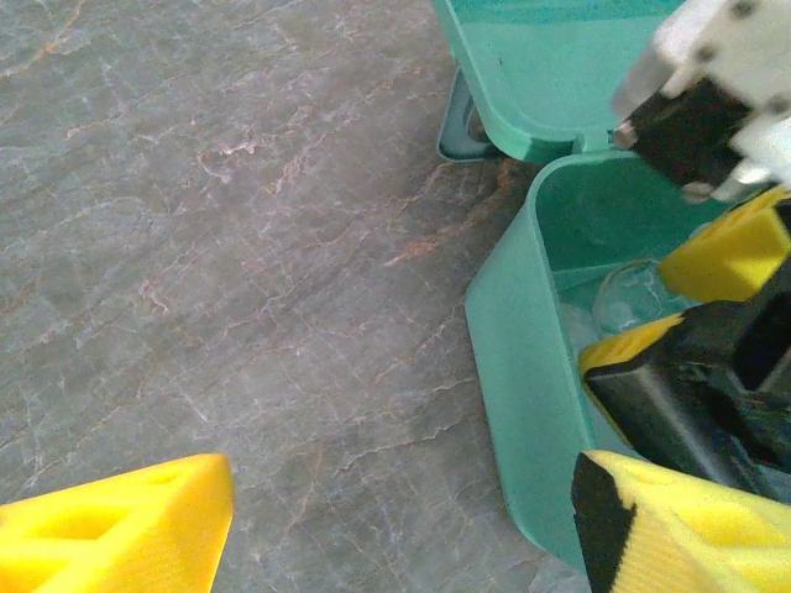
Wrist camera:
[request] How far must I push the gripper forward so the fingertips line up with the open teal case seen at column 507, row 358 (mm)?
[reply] 112 mm
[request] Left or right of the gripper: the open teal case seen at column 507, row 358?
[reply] Right
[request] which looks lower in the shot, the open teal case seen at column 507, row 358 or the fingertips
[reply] The fingertips
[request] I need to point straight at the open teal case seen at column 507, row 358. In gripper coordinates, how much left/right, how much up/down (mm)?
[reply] 49 mm right, 45 mm down
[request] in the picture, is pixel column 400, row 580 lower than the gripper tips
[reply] Yes
